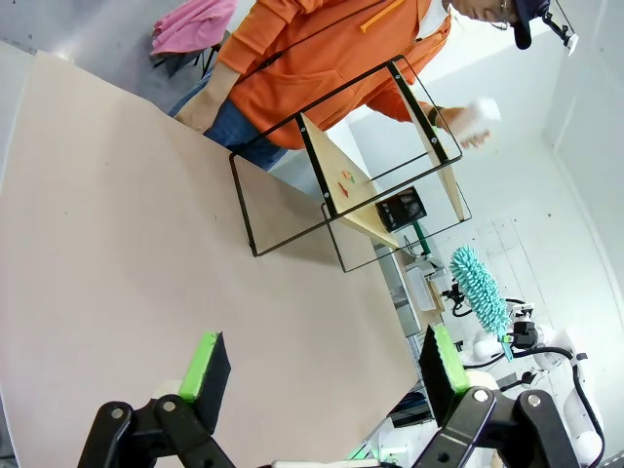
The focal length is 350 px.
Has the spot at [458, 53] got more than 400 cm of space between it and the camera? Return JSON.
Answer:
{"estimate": false}
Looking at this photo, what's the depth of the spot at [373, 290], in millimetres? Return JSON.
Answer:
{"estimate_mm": 1134}
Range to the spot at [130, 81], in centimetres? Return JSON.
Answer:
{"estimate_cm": 170.3}
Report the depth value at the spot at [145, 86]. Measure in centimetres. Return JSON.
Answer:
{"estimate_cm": 182.1}
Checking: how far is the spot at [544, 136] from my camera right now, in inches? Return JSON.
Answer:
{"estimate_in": 139.7}
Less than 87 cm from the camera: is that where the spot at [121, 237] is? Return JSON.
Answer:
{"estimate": true}
